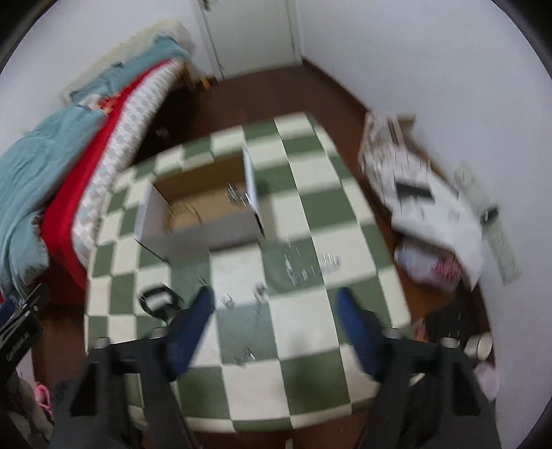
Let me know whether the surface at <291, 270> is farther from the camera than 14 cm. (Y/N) Y.
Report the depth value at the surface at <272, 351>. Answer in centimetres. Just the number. 23.4
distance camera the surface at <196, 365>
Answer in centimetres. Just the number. 23.1
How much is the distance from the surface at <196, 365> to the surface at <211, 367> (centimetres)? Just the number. 2.2
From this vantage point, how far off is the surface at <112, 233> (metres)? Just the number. 0.363
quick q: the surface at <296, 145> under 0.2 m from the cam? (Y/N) N.
